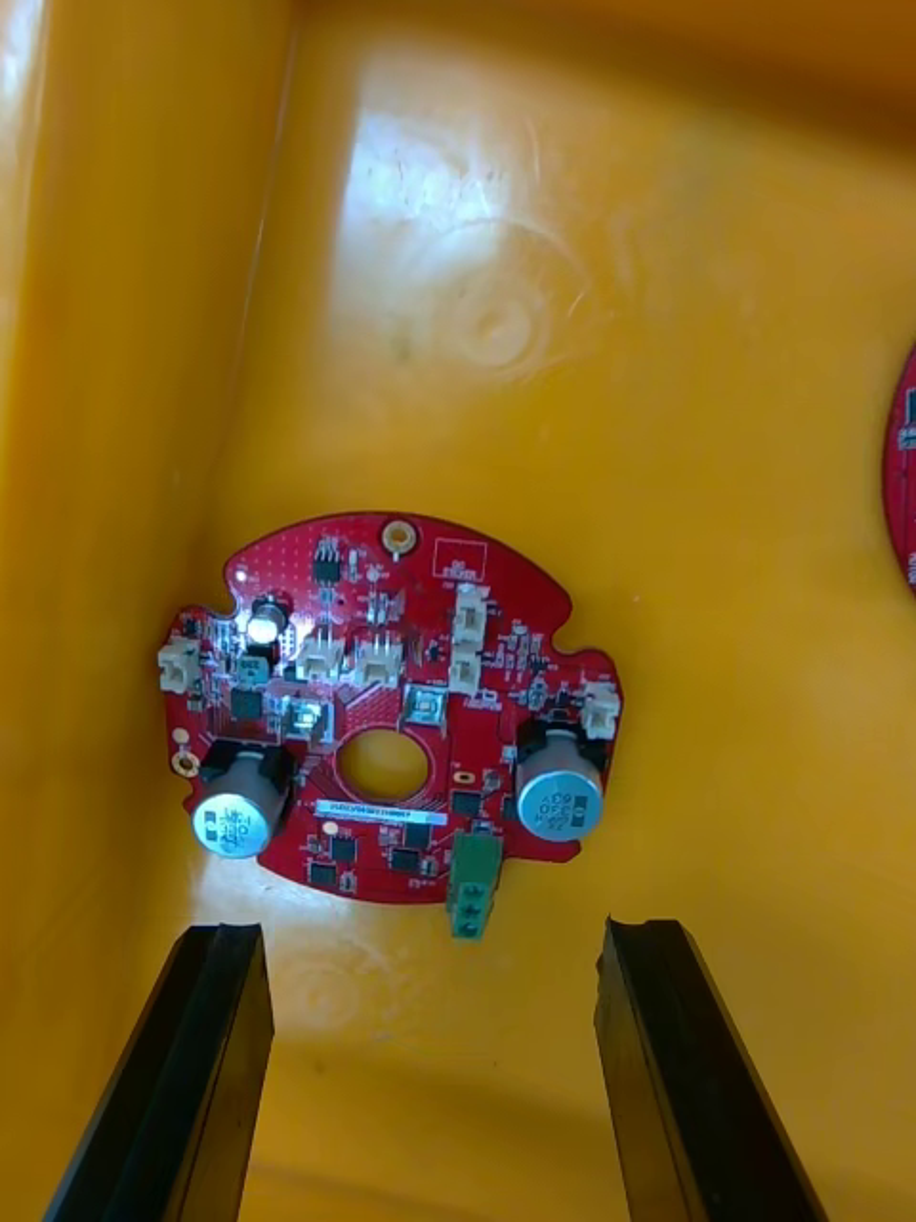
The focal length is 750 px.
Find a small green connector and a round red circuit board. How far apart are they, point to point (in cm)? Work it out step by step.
Small green connector: pixel (476, 863), depth ≈ 15.4 cm
Round red circuit board: pixel (462, 646), depth ≈ 14.0 cm
Difference across the image ≈ 4.6 cm
Depth difference = 15.4 - 14.0 = 1.4 cm
Straight-line distance = sqrt(difference across the image^2 + depth difference^2) = sqrt(4.6^2 + 1.4^2) = 4.8 cm
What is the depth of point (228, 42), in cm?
11.8
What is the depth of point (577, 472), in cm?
14.7
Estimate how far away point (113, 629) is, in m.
0.135
